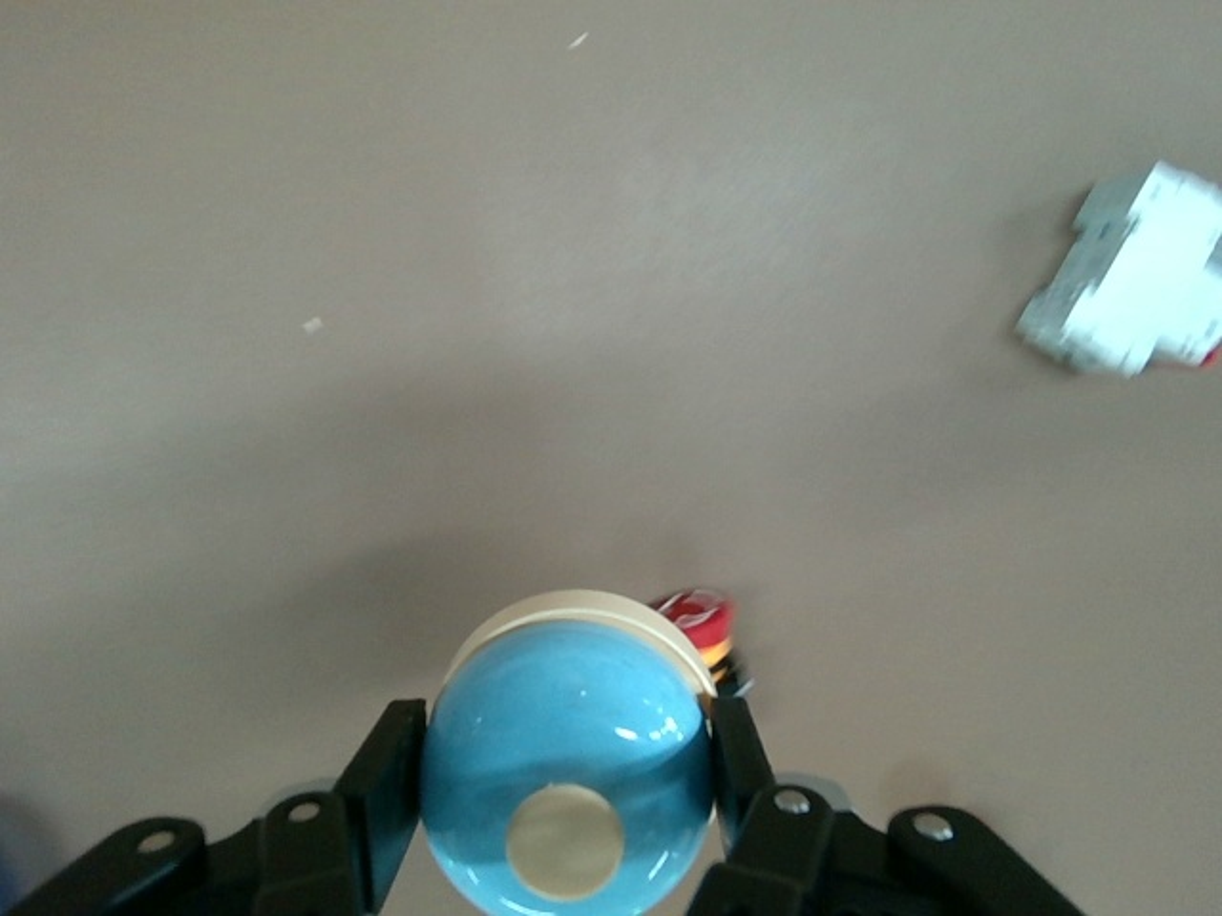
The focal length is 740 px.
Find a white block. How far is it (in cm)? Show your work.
Location: (1129, 294)
Edge pixels: (1118, 178), (1118, 374)
Size in pixels = 374 - 178 = 196 px
Actual size ≈ 8.6 cm
Distance from the camera = focal length * actual size / size in pixels = 740 * 8.6 / 196 = 32.5 cm
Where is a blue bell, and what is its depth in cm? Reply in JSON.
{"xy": [566, 791], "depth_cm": 12.1}
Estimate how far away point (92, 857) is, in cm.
10.1
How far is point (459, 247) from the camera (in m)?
0.32
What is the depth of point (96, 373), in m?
0.32
